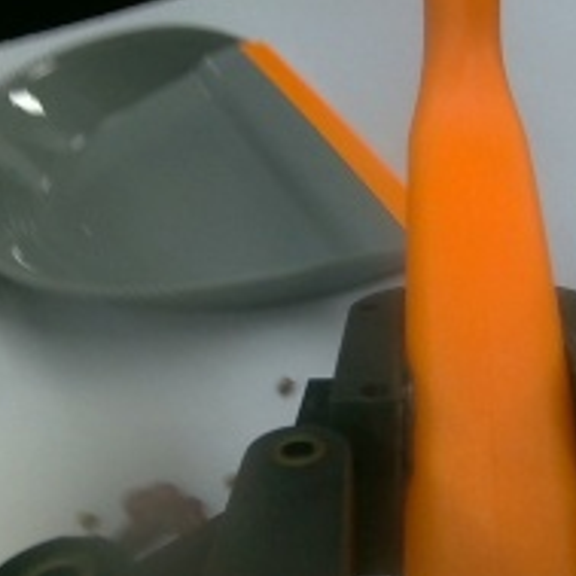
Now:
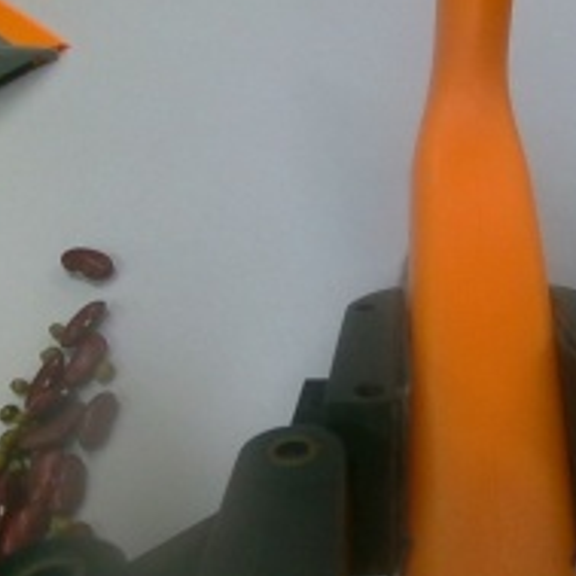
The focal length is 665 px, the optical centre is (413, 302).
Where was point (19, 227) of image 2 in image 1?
hidden
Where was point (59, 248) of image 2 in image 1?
hidden
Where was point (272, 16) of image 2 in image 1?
out of view
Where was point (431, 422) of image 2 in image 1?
moved
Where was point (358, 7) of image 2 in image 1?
out of view
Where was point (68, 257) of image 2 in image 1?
hidden
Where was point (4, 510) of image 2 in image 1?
out of view
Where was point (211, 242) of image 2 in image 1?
out of view
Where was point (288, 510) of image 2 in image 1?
on the gripper
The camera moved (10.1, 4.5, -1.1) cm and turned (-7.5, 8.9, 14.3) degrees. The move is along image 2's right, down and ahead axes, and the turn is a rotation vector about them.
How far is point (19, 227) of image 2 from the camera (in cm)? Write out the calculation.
Same point in image 1: hidden, so can't triangulate
Estimated depth ≈ 20.5 cm
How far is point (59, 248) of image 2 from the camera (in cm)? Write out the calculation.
Same point in image 1: hidden, so can't triangulate
Estimated depth ≈ 19.9 cm
